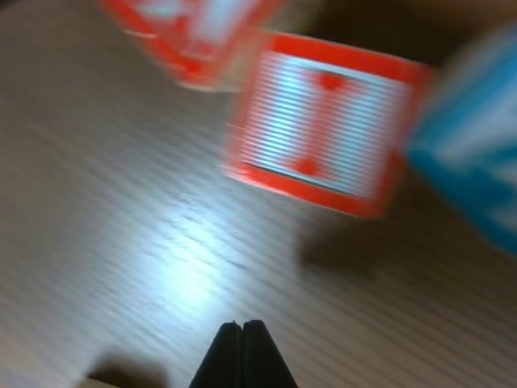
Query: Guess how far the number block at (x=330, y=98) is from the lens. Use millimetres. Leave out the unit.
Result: 69
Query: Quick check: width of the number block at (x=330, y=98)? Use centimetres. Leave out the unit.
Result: 3.0
